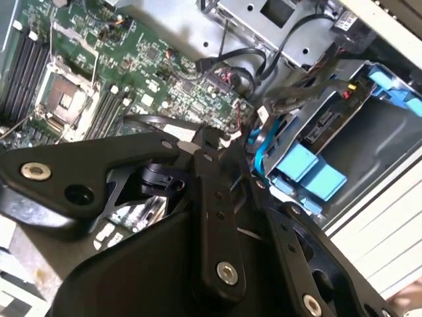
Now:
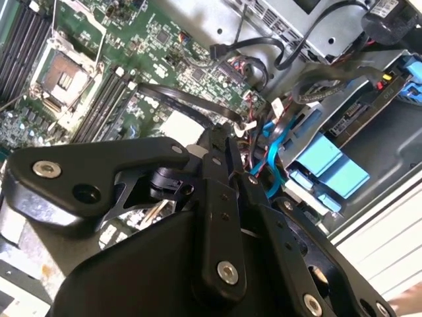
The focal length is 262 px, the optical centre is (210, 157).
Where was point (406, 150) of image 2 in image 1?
[383, 151]
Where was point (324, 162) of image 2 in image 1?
[302, 168]
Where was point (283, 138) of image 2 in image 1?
[267, 145]
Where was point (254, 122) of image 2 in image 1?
[239, 132]
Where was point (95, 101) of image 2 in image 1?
[94, 118]
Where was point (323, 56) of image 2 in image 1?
[299, 65]
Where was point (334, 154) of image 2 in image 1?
[311, 160]
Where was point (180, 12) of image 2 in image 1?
[168, 29]
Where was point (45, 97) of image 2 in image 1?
[49, 117]
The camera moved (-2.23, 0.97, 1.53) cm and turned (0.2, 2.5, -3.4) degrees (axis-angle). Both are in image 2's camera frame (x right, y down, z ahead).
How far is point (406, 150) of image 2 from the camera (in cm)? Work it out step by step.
Match in image 1: (383, 151)
Lens distortion: small
Without the rotation = (383, 151) rotated by (-0.2, -2.5, 3.4) degrees = (367, 162)
Parallax in x = 367 - 406 = -39 px
Pixels from centre = 367 - 210 = 157 px
Depth = (focal length · move right - pixels from centre · move ahead) / parallax = (262 · (-2.23) - 157 · 1.53) / (-39) = (-584.26 - 240.21) / (-39) = -824.47 / (-39) = 21.1 cm
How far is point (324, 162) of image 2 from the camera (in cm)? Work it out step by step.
Match in image 1: (302, 168)
Lens distortion: small
Without the rotation = (302, 168) rotated by (-0.2, -2.5, 3.4) degrees = (289, 174)
Parallax in x = 289 - 324 = -35 px
Pixels from centre = 289 - 210 = 79 px
Depth = (focal length · move right - pixels from centre · move ahead) / parallax = (262 · (-2.23) - 79 · 1.53) / (-35) = (-584.26 - 120.87) / (-35) = -705.13 / (-35) = 20.1 cm
